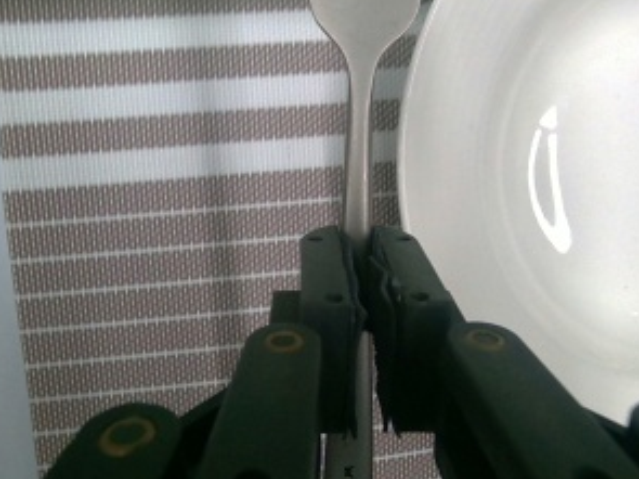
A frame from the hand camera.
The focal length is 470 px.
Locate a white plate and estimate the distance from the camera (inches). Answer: (603, 172), 7.1 inches
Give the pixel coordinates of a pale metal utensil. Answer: (356, 139)
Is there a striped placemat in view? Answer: yes
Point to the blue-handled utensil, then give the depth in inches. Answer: not visible
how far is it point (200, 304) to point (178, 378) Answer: 1.1 inches
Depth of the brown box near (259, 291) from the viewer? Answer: can't see any brown box
